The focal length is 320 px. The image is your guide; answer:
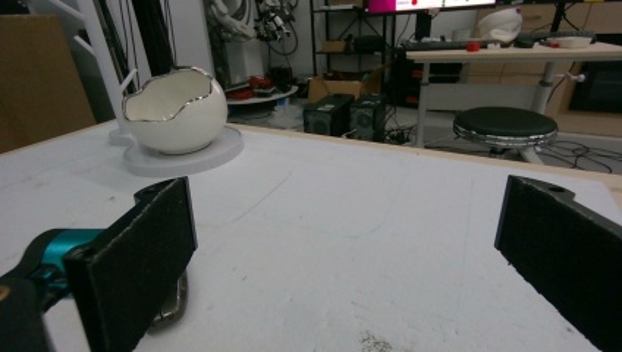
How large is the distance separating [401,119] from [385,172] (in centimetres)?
227.2

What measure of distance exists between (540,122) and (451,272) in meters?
1.103

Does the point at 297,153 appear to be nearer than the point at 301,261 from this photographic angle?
No

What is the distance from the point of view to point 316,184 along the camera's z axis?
365 mm

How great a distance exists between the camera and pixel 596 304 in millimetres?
62

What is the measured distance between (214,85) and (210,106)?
34mm

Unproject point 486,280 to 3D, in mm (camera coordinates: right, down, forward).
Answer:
(124, 74, 224)

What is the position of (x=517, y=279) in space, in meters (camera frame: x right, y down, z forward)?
(0.146, 0.073, 0.223)

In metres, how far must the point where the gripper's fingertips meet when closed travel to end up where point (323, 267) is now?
0.150

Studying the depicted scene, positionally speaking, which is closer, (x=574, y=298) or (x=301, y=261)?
(x=574, y=298)

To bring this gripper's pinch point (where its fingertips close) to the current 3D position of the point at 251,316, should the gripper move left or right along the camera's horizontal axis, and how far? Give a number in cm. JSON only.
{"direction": "left", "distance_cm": 4.8}

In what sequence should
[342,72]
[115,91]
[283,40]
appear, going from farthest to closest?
[283,40]
[342,72]
[115,91]

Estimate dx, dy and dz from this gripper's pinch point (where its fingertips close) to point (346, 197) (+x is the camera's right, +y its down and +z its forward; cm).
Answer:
(2.9, 1.6, 22.2)

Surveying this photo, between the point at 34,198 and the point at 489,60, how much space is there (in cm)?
143.3

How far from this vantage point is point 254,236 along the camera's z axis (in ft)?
0.942

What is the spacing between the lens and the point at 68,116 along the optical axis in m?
1.545

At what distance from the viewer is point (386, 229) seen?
283mm

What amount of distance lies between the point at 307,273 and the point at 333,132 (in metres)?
1.522

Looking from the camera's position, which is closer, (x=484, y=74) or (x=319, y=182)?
(x=319, y=182)

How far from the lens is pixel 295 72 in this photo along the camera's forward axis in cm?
350.0

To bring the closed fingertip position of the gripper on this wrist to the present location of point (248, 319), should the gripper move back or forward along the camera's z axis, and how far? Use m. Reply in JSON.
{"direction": "forward", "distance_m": 0.097}

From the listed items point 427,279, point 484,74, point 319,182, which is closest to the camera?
point 427,279

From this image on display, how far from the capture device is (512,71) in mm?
2030

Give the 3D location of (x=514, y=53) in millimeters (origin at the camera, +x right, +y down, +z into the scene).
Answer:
(783, -470, 1217)

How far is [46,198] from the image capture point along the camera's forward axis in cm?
37.6

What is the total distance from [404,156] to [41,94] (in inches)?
67.04

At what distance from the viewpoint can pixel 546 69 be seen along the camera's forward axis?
1.706 meters
